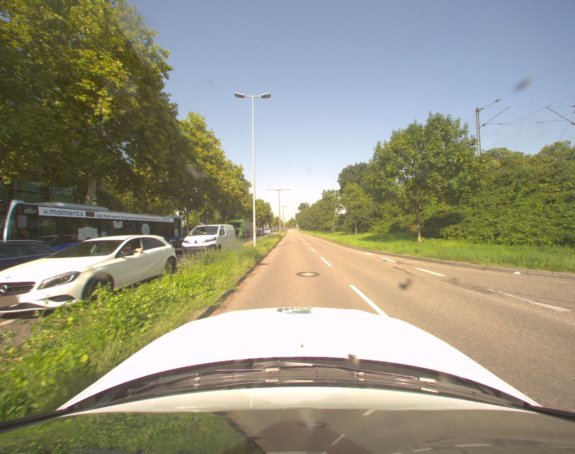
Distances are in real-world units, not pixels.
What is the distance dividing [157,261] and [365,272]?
6836mm

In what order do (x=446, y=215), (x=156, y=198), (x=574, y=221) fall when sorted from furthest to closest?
(x=156, y=198), (x=446, y=215), (x=574, y=221)

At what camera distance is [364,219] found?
3383 centimetres

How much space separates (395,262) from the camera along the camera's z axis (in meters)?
10.3

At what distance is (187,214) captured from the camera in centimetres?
2961

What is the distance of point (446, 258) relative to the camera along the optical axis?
9337mm

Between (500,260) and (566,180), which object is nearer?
(500,260)

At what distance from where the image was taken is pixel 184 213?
32.6 meters

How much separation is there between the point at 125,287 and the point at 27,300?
5.26 feet

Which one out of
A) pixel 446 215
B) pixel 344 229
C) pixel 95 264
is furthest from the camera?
pixel 344 229

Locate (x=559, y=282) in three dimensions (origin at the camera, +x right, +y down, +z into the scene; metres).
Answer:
(7.40, 1.56, 5.94)

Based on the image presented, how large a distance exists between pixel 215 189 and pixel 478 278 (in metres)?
26.6

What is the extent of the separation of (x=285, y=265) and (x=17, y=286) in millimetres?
7436

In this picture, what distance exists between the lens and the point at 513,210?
43.9ft

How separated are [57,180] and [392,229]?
3161 cm

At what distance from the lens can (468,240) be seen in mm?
13396

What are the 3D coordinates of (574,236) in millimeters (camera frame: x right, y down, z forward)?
(12137, 466, 9242)

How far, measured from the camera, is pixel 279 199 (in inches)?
1862

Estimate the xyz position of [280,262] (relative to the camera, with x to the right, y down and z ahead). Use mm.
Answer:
(-533, 1765, 10493)

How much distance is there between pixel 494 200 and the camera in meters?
15.4

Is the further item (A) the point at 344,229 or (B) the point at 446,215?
(A) the point at 344,229

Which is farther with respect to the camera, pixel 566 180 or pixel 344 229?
pixel 344 229

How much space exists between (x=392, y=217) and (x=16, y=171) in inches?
1324
